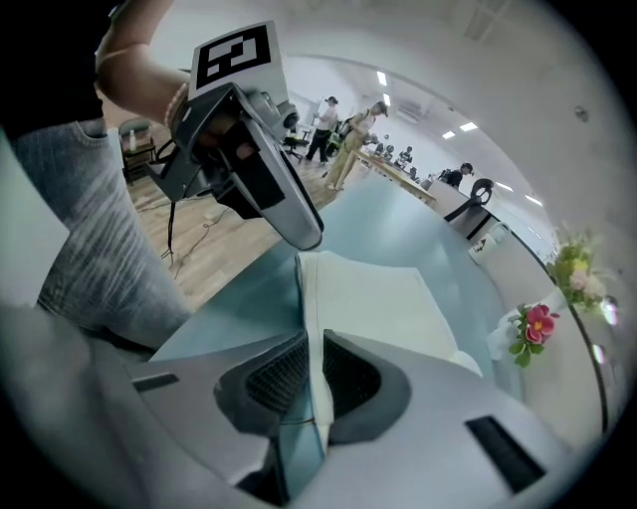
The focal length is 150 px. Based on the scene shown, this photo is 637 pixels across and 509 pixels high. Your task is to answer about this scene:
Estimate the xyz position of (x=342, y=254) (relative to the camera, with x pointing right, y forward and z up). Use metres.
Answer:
(0.033, 0.196, 0.005)

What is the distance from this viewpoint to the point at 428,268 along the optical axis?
0.839ft

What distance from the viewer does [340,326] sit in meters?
0.133

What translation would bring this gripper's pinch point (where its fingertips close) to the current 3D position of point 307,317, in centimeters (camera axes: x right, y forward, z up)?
(-0.3, 1.6, 0.2)

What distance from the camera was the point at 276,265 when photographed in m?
0.151

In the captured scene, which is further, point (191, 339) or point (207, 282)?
point (207, 282)

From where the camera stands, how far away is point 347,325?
136 mm

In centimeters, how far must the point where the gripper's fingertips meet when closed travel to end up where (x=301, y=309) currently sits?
2.5

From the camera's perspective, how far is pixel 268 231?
136.4cm

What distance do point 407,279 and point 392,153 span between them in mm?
5103

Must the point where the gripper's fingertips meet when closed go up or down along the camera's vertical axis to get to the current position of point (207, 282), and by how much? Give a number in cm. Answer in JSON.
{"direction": "down", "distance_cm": 11.5}

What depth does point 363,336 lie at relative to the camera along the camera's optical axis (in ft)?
0.439

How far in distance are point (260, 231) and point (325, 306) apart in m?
1.340

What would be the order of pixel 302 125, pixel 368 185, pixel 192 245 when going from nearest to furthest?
pixel 368 185, pixel 192 245, pixel 302 125

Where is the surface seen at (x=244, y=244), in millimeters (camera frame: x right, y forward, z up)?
(-616, 1169, 114)

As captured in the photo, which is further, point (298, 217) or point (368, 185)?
point (368, 185)

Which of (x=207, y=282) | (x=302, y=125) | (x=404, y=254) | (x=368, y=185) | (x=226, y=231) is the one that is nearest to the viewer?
(x=404, y=254)

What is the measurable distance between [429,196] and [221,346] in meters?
2.223

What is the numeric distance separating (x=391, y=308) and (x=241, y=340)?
0.502 ft

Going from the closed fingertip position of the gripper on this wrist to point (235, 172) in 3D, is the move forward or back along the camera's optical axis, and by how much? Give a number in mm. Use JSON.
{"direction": "back", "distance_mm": 23}

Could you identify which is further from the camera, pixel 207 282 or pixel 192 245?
pixel 192 245

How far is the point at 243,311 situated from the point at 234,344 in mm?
27

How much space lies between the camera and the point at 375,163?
1.545 m

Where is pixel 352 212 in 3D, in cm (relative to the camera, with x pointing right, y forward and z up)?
(7.0, 29.4, 9.3)

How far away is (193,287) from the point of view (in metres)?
0.800

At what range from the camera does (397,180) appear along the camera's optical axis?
132.9cm

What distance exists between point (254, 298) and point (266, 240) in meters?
1.245
